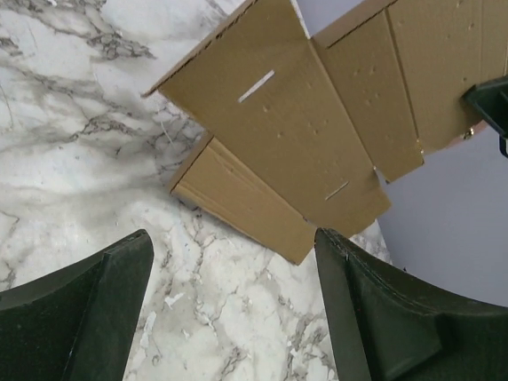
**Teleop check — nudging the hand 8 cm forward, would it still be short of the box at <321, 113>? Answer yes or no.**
yes

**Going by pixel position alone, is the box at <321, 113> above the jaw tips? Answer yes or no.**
Yes.

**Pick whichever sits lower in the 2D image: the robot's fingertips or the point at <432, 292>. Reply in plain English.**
In the 2D image, the point at <432, 292> appears lower than the robot's fingertips.

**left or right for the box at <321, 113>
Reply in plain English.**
To bring the tool in line with the box at <321, 113>, nudge it right.

